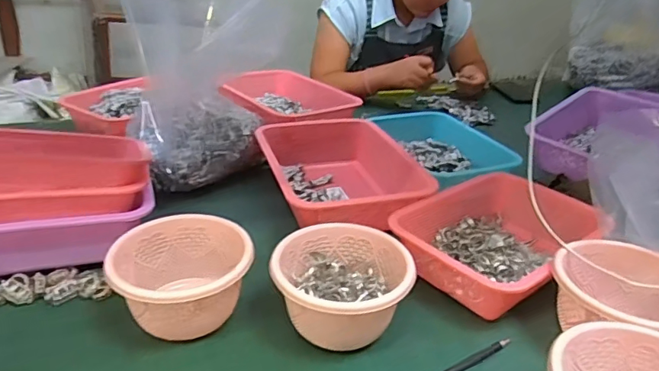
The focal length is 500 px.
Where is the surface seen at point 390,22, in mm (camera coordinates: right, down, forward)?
(165, -438, 1336)

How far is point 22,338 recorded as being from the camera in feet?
1.755

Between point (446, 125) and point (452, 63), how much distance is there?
1.896 ft

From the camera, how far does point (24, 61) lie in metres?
1.908

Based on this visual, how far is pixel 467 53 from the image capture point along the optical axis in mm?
1456

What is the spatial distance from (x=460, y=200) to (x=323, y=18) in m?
0.797

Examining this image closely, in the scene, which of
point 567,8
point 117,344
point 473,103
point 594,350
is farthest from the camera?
point 567,8

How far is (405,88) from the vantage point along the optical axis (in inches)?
47.13

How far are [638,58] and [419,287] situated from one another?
3.947 feet

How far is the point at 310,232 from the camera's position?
59.1 centimetres

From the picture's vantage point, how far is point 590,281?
607 millimetres

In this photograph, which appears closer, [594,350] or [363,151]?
[594,350]

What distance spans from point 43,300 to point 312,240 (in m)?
0.321

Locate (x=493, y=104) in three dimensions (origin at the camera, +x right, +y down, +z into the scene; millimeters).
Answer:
(451, -223, 1361)

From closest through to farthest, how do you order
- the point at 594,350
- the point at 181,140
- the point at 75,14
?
the point at 594,350
the point at 181,140
the point at 75,14

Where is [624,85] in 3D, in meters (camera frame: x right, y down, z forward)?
(0.779, -0.265, 1.311)

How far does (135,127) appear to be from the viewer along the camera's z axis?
87.6 cm

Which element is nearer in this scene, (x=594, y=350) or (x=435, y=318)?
(x=594, y=350)

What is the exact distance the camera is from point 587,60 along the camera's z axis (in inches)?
53.99

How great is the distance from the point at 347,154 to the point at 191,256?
0.431 metres

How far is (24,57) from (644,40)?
6.905 ft

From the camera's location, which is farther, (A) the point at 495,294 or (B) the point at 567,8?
(B) the point at 567,8

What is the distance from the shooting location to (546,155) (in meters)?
0.889
